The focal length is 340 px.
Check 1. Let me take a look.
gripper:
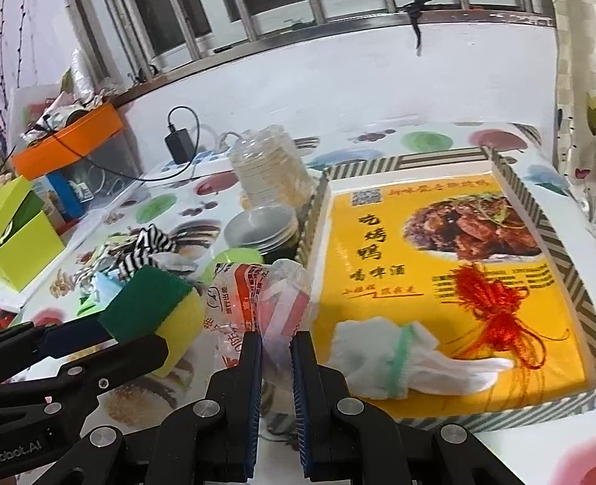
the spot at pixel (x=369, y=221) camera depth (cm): 35.9
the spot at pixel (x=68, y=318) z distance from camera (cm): 36.2
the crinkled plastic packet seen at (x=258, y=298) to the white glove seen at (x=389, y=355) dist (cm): 10.1
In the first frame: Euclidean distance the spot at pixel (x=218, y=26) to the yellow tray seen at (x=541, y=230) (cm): 73.0
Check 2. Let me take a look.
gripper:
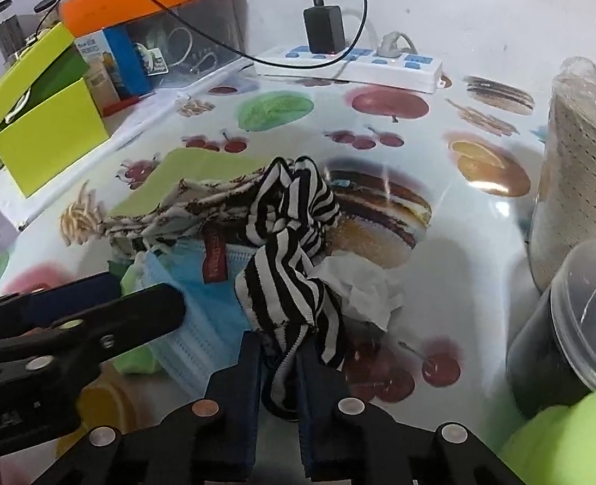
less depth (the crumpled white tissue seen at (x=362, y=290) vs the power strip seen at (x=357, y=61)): crumpled white tissue
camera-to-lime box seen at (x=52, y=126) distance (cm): 31.1
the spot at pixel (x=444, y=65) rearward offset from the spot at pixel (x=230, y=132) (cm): 9.3
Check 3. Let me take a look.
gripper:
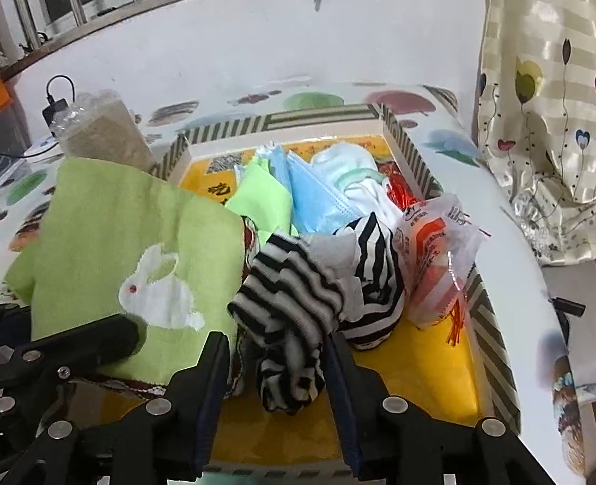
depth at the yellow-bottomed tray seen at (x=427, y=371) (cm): 15.3
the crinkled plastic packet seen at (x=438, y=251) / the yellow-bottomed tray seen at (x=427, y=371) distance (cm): 6.1
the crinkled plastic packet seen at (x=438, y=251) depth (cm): 14.8
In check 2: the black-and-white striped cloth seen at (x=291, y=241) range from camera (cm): 14.4
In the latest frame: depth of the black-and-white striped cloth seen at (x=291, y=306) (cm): 13.4
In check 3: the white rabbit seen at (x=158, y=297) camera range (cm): 13.5
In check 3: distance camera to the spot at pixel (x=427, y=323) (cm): 16.4
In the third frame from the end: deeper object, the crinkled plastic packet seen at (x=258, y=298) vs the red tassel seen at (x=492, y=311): red tassel
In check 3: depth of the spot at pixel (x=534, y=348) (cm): 15.6
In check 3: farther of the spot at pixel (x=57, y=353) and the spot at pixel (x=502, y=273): spot at pixel (x=502, y=273)
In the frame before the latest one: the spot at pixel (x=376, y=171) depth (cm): 24.3
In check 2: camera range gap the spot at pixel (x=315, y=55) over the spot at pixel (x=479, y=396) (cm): 27.4
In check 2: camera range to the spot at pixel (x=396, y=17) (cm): 39.5
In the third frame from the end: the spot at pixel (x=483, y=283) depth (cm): 24.1
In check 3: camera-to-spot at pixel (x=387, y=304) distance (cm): 16.4
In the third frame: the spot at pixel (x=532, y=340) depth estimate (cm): 16.0
